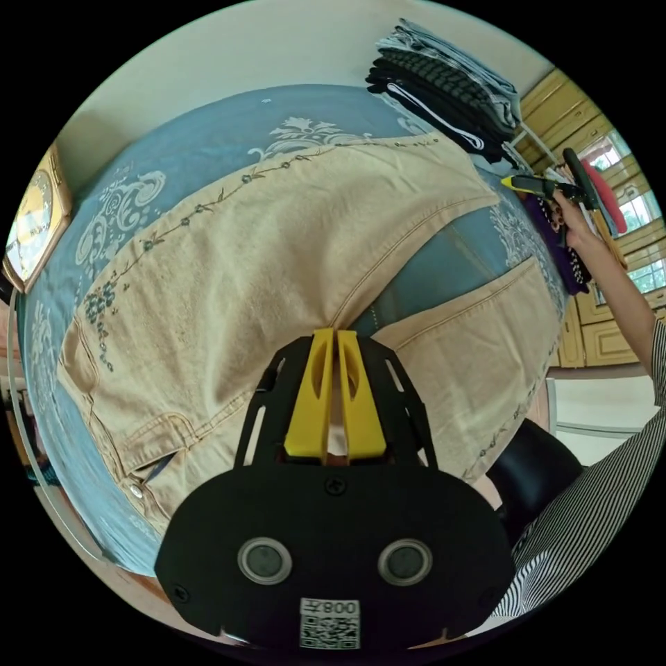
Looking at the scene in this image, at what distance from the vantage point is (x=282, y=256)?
9.02 inches

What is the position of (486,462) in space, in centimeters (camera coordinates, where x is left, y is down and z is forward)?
(-28.5, 23.2, 25.4)

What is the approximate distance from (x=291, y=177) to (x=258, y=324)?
265mm

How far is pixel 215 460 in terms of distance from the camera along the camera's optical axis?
0.179 meters

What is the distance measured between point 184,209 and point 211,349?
9.34 inches

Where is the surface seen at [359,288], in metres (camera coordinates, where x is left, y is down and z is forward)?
(-0.032, -0.066, 0.253)

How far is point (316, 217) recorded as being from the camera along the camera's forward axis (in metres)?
0.257

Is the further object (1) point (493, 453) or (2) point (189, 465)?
(1) point (493, 453)

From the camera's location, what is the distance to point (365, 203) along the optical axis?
11.10 inches

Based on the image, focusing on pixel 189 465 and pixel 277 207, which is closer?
pixel 189 465

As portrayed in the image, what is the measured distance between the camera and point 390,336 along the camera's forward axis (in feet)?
0.825

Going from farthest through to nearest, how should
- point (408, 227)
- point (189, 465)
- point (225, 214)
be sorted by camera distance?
point (408, 227) → point (225, 214) → point (189, 465)

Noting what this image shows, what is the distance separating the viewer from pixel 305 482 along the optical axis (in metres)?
0.048

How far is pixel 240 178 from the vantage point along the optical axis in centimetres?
24.0

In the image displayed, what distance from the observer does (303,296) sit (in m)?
0.231

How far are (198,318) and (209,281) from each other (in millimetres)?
50

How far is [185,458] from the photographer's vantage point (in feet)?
0.587

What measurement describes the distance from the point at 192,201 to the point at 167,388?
285mm

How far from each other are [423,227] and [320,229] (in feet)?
0.615

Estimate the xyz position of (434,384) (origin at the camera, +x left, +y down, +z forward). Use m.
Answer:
(-0.142, 0.065, 0.254)

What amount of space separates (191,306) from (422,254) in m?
0.350

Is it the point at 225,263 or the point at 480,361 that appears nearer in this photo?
the point at 225,263

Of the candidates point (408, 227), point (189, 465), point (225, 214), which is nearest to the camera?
point (189, 465)
